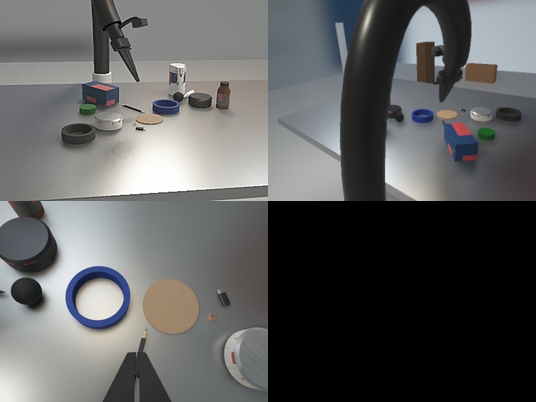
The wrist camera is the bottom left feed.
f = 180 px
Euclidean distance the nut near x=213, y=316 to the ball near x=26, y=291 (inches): 11.1
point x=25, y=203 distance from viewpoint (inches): 11.5
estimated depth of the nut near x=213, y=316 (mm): 299
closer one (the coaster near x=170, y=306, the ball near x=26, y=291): ball
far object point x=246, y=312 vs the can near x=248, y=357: point x=246, y=312
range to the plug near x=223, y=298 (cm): 30.5
